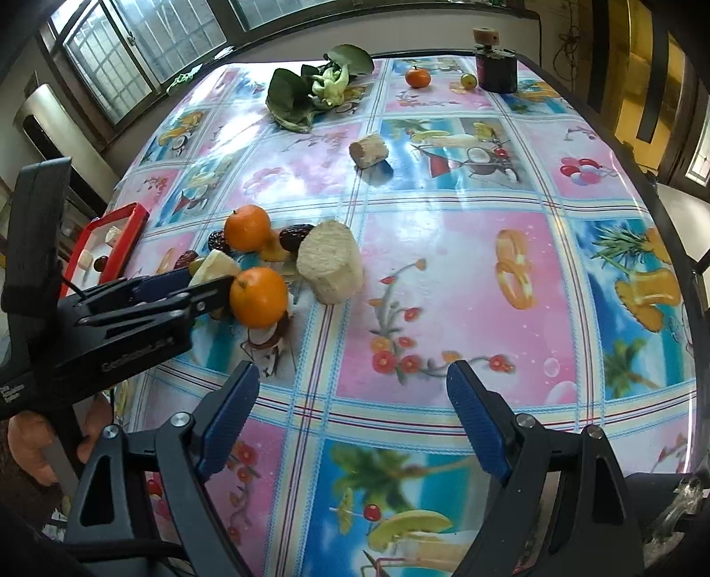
### What's the camera's distance to the point at [192, 238], in cm?
23.3 cm

### What's the camera's distance to the point at [356, 212], in cm?
18.9 cm

### What's the camera's distance to the point at [230, 361], in cm?
15.8 cm

### What's the camera's distance to the point at [266, 89], in cm?
38.0 cm

### What's the camera's distance to the point at [568, 177], in cm?
15.3 cm

### What's the camera's distance to the point at [427, 209], in cm?
17.4 cm

### How far into the scene is the point at [229, 330], counting from the camera, in cm?
17.0 cm

